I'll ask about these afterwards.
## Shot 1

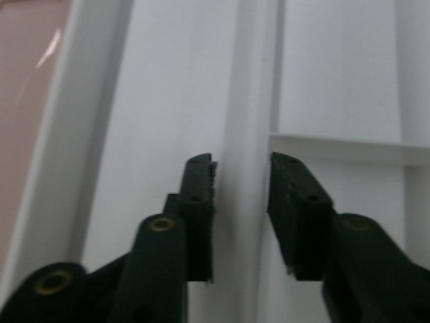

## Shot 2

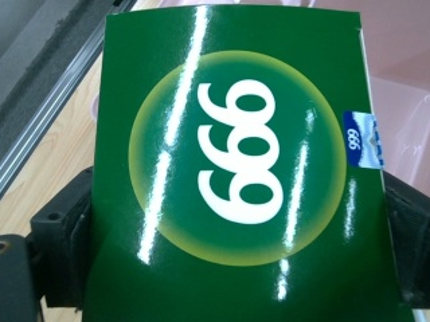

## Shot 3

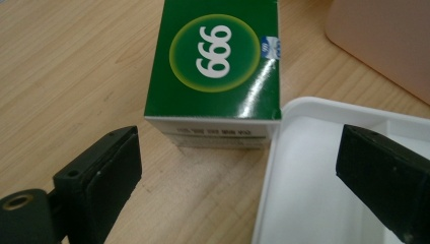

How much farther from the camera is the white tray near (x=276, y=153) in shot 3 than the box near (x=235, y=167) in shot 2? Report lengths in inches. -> 4 in
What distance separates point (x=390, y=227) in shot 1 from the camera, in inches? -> 6 in
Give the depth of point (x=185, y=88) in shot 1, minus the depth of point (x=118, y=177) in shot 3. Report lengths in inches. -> 4 in
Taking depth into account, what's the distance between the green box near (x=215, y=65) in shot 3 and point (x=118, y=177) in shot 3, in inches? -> 3 in
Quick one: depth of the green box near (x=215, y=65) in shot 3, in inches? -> 5 in
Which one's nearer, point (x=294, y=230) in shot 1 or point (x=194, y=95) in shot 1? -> point (x=294, y=230) in shot 1
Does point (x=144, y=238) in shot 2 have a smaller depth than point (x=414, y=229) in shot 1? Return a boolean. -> true
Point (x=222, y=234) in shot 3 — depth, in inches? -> 7 in
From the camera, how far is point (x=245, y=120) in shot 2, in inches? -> 3 in
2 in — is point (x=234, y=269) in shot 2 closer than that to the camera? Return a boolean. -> false
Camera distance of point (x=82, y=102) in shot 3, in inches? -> 9 in
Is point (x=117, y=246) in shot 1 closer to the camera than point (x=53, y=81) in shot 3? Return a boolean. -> true
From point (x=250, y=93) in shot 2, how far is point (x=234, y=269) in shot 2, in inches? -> 2 in
